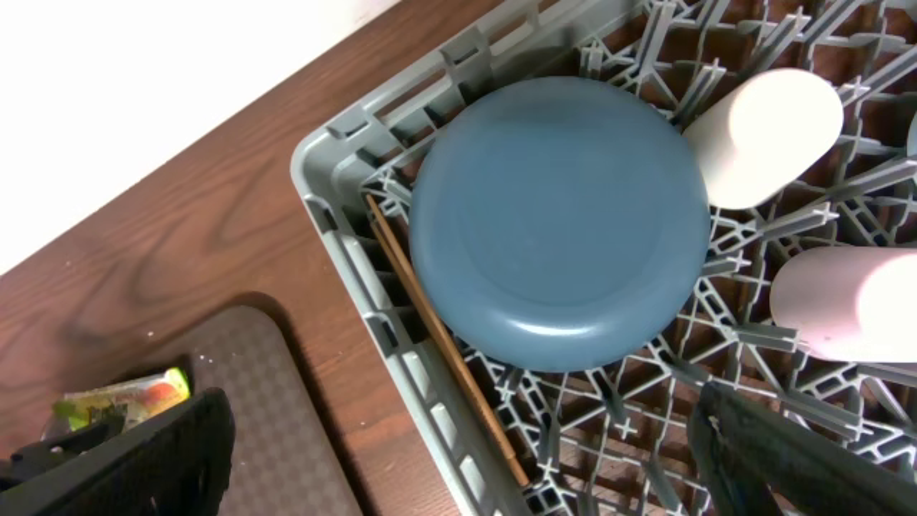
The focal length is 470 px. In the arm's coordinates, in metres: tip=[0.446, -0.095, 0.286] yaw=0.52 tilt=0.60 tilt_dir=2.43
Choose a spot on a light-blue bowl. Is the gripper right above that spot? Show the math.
Light-blue bowl: pixel (562, 215)
Going straight down, the gripper lands at: (527, 354)
Offset right in the picture ≈ 0.023 m
Offset up in the picture ≈ 0.082 m
Picture right, in the arm's axes = (cos(yaw), sin(yaw)) = (cos(0.52), sin(0.52)) = (0.868, 0.497)
Picture up, in the arm's axes = (-sin(yaw), cos(yaw)) = (-0.497, 0.868)
Move = offset right * picture right + offset up * picture up = 0.023 * (0.868, 0.497) + 0.082 * (-0.497, 0.868) = (-0.021, 0.083) m
Goal = tip + move = (0.446, -0.095) + (-0.021, 0.083) = (0.425, -0.012) m
Distance to move = sqrt((-0.021)^2 + 0.083^2) = 0.086 m
Lined up (within 0.02 m)? 0.086 >= 0.02, so no
